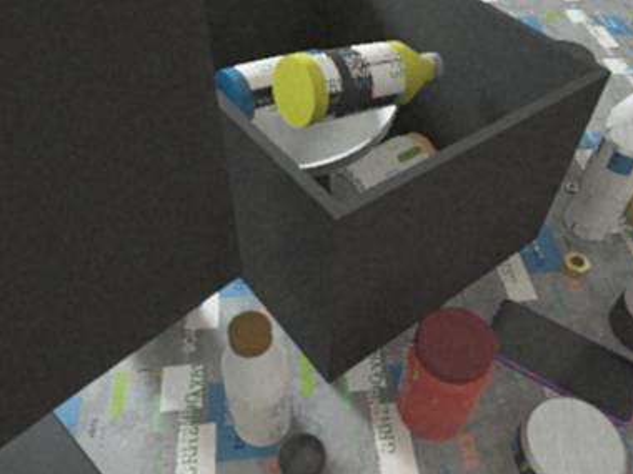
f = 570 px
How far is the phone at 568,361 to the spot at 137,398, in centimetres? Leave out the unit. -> 39.6
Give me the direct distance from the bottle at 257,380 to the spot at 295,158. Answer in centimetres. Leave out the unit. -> 30.1
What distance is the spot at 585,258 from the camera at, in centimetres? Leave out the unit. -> 59.8
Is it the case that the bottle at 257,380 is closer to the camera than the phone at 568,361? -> Yes
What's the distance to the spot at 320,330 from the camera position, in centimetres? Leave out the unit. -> 46.5
